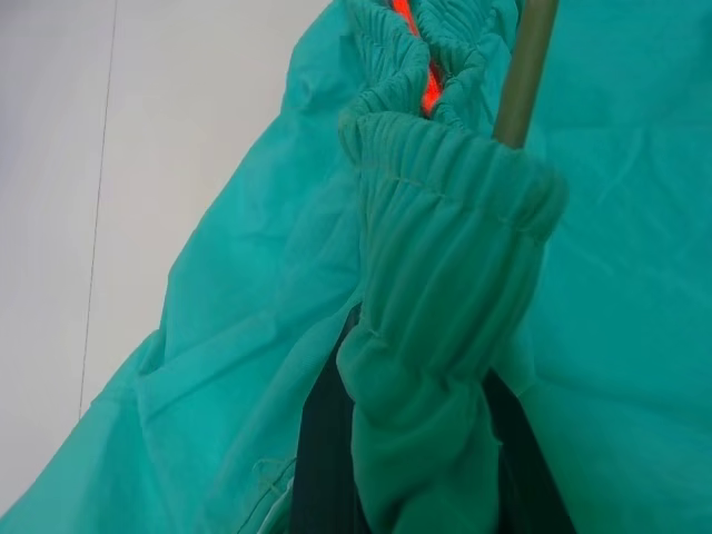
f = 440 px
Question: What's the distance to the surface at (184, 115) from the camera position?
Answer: 270 mm

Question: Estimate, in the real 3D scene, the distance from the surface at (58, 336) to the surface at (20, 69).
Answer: 298 mm

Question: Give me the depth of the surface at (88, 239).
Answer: 269 mm

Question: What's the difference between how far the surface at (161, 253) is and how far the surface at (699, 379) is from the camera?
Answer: 121 mm

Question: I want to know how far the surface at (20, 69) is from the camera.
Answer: 395 mm

